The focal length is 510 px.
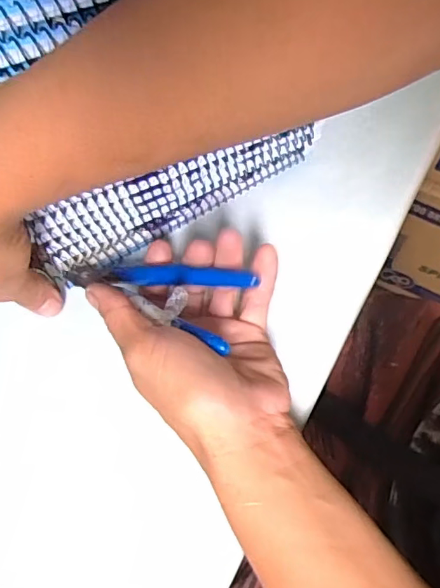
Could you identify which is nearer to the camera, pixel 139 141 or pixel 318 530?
pixel 139 141

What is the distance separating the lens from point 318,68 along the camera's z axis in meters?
0.170

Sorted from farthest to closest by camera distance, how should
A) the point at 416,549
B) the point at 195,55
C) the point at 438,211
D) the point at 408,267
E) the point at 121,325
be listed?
1. the point at 408,267
2. the point at 438,211
3. the point at 416,549
4. the point at 121,325
5. the point at 195,55

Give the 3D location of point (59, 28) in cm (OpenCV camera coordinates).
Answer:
(-6.2, -10.3, 20.0)

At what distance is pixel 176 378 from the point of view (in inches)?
8.80

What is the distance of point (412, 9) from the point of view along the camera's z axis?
0.163 metres

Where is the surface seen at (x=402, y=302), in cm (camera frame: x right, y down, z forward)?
(17.1, 0.8, 48.2)

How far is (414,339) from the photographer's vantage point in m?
0.444

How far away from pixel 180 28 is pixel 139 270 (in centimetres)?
15.4

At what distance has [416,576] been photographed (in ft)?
0.738

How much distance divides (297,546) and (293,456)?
0.123ft

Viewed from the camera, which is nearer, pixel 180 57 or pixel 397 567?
pixel 180 57

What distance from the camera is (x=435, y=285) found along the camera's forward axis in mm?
965

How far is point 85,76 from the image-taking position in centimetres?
17.1

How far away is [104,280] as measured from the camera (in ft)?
0.993

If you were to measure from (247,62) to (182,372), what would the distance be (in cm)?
12.6

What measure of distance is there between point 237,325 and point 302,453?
0.080m

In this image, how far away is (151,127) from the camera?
0.179 metres

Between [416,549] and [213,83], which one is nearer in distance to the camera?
[213,83]

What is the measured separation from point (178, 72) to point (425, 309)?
379mm

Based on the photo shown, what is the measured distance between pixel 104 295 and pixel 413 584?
196 millimetres

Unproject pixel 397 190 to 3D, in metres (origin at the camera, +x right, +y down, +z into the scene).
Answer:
(0.124, -0.072, 0.360)

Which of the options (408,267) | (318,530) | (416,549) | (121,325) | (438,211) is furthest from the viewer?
(408,267)
